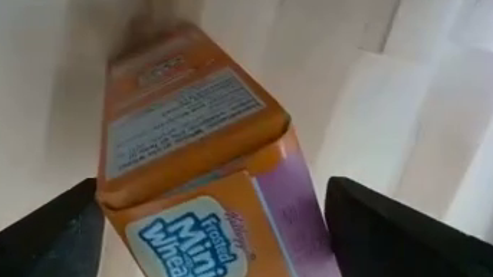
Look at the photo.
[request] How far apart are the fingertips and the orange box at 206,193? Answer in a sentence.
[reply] The distance from the fingertips to the orange box at 206,193 is 1.9 centimeters.
